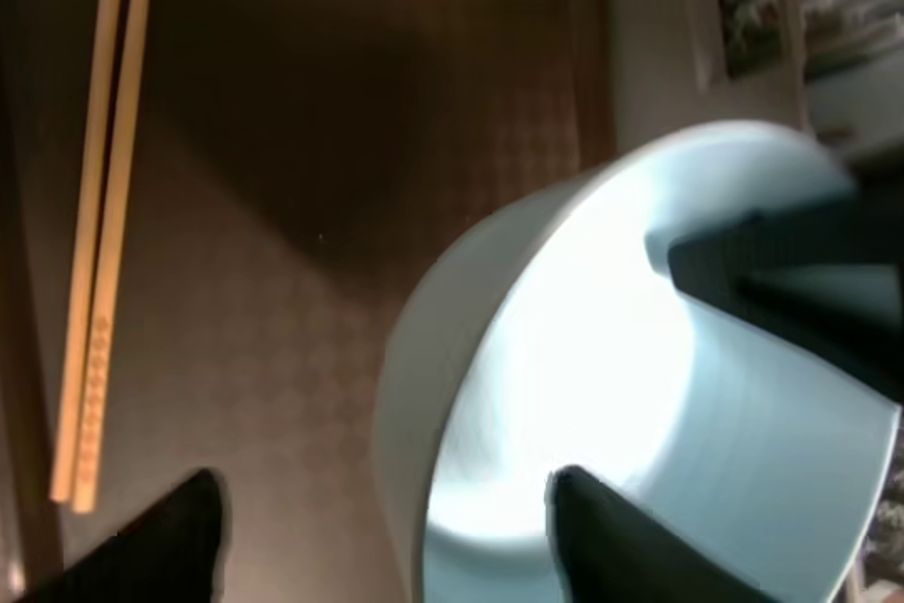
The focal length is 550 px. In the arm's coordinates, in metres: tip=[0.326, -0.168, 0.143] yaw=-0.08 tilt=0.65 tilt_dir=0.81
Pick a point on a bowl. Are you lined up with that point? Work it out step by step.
Bowl: at (636, 369)
Where the gripper would land if lowered vertically: (231, 391)
Gap right in the picture: about 0.089 m
Gap up in the picture: about 0.018 m
Picture right, in the arm's axes = (cos(yaw), sin(yaw)) = (cos(-0.08), sin(-0.08)) = (0.997, -0.080)
Picture up, in the arm's axes = (-sin(yaw), cos(yaw)) = (0.080, 0.997)
Move = gap right * picture right + gap up * picture up = 0.089 * (0.997, -0.080) + 0.018 * (0.080, 0.997) = (0.090, 0.011) m
Goal = tip + move = (0.326, -0.168) + (0.090, 0.011) = (0.416, -0.157) m
Distance to move = sqrt(0.090^2 + 0.011^2) = 0.091 m
Lined up (within 0.02 m)? 0.091 >= 0.02, so no
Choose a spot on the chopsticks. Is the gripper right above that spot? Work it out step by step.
Chopsticks: at (101, 252)
Where the gripper would land if lowered vertically: (231, 391)
Gap right in the picture: about -0.051 m
Gap up in the picture: about 0.056 m
Picture right, in the arm's axes = (cos(yaw), sin(yaw)) = (cos(-0.08), sin(-0.08)) = (0.997, -0.080)
Picture up, in the arm's axes = (-sin(yaw), cos(yaw)) = (0.080, 0.997)
Move = gap right * picture right + gap up * picture up = -0.051 * (0.997, -0.080) + 0.056 * (0.080, 0.997) = (-0.046, 0.060) m
Goal = tip + move = (0.326, -0.168) + (-0.046, 0.060) = (0.280, -0.108) m
Distance to move = sqrt((-0.046)^2 + 0.060^2) = 0.076 m
Lined up (within 0.02 m)? 0.076 >= 0.02, so no
